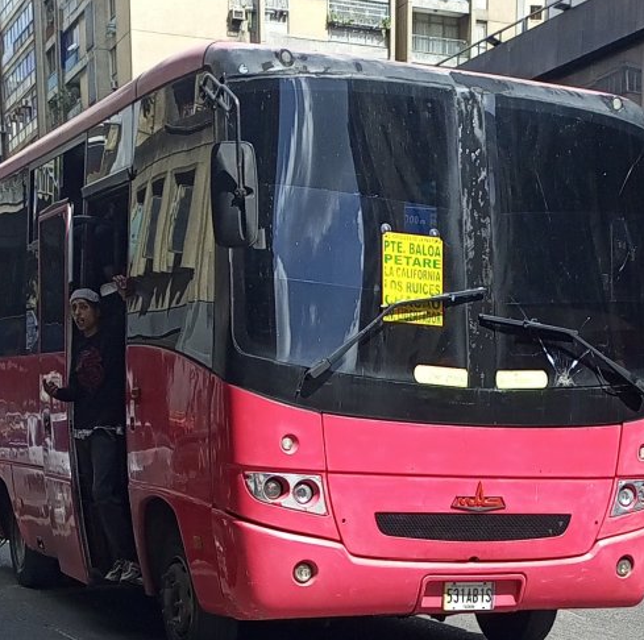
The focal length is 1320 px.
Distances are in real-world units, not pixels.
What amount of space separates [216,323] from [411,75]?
1715mm

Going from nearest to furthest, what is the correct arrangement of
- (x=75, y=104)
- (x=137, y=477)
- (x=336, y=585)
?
(x=336, y=585) → (x=137, y=477) → (x=75, y=104)

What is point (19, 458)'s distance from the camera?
33.5 feet

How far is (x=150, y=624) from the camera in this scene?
904cm

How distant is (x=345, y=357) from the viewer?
6595 mm

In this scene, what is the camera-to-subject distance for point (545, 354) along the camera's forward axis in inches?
276

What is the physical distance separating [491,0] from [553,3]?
33.2 m

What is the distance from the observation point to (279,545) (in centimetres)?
645

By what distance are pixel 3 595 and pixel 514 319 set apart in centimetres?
538

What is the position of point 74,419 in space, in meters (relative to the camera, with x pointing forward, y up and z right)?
(8.71, -0.66, -1.63)

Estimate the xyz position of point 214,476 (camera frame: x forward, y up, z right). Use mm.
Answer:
(6671, -790, -547)

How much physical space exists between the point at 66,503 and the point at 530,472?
3548 millimetres

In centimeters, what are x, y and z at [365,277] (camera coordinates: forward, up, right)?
(673, 22, 22)

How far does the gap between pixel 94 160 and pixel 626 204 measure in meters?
3.52

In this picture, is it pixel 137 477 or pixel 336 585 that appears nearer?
pixel 336 585

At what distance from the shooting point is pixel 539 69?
28.8m

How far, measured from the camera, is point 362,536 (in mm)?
6585

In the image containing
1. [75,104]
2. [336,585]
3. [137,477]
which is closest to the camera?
[336,585]

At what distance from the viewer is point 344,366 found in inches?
259

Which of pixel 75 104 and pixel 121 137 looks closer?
pixel 121 137

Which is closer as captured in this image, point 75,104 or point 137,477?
point 137,477

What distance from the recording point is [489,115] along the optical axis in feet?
23.5

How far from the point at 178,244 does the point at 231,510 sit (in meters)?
1.59
